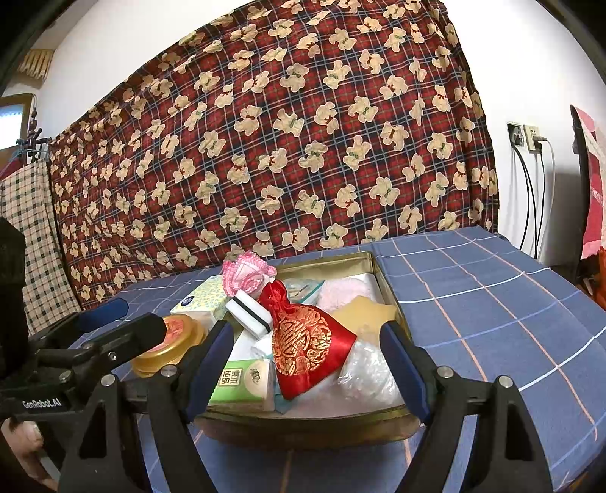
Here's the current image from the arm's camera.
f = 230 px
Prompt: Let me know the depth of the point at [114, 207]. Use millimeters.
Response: 575 mm.

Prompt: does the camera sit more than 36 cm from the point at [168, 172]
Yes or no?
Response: Yes.

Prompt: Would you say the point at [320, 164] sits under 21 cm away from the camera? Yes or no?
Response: No.

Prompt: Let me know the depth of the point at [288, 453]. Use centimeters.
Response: 13.8 cm.

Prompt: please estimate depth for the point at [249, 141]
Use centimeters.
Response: 49.2 cm.

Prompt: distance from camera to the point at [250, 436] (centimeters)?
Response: 14.1 cm.

